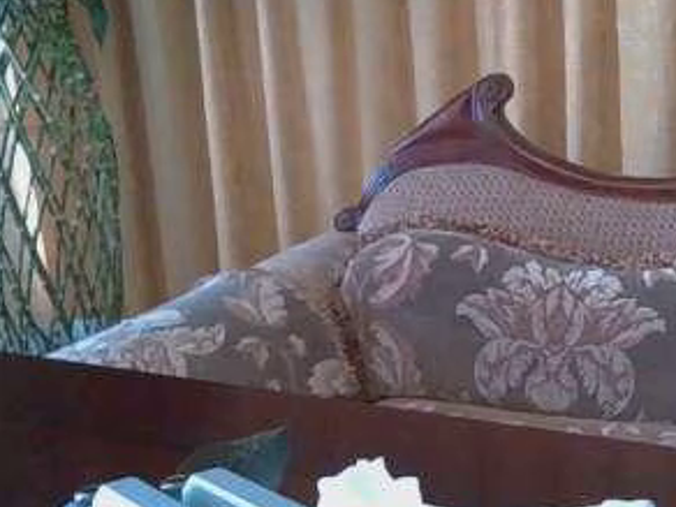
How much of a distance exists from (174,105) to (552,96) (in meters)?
1.137

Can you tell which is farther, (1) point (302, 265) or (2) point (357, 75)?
(2) point (357, 75)

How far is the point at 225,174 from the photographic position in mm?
2652

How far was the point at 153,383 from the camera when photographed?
0.545 m

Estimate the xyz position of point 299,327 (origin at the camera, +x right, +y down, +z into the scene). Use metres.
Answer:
(-0.056, 0.117, 1.471)

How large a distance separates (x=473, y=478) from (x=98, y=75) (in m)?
2.509

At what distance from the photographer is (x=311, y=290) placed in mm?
1557

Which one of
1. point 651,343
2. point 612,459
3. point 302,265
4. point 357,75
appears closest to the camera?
point 612,459

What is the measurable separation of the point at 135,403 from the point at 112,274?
1727mm

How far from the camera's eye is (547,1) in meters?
2.105

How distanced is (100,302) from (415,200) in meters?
0.896

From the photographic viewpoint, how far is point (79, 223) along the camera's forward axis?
229.2cm

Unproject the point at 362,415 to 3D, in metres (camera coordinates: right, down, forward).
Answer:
(0.014, 0.083, 0.469)

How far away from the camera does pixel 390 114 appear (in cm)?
241.2

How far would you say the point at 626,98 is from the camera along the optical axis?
205.9 centimetres

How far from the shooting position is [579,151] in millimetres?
2133

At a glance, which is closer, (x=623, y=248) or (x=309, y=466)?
(x=309, y=466)

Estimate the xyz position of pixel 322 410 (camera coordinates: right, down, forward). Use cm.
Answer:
(-0.7, 8.2, 48.2)

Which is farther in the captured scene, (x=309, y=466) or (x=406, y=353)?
(x=406, y=353)

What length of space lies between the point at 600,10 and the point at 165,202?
142.7 centimetres

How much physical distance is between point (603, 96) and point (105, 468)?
1879mm

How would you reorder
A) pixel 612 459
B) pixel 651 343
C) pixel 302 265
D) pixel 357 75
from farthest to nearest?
pixel 357 75 → pixel 302 265 → pixel 651 343 → pixel 612 459

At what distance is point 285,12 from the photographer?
2.463 meters
